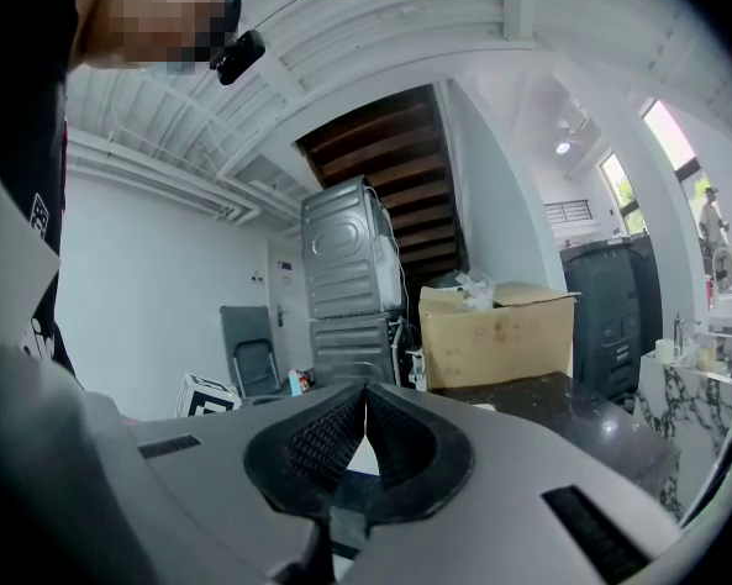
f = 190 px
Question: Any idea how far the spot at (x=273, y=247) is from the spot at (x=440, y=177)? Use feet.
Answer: Approximately 7.7 feet

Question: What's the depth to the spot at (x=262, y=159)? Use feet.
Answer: Approximately 5.0 feet

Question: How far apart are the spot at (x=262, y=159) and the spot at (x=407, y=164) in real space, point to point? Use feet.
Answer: Approximately 4.8 feet

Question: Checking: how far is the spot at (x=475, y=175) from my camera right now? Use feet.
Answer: Approximately 3.9 feet

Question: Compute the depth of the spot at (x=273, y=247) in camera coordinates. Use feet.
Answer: Approximately 8.3 feet

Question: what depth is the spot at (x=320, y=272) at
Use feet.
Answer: Approximately 3.6 feet

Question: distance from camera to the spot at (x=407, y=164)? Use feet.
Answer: Approximately 5.0 feet

